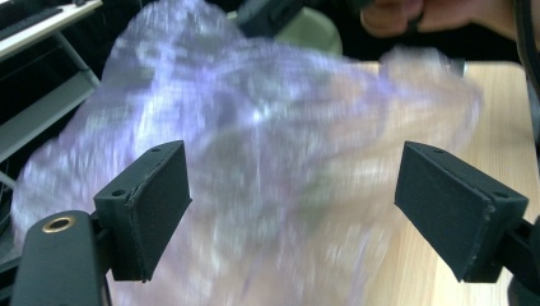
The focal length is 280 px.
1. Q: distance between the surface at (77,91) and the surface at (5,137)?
46.5 cm.
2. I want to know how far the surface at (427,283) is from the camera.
25.6 cm.
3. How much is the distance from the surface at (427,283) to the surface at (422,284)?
0.5 cm.
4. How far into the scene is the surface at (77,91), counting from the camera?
179.6 cm.
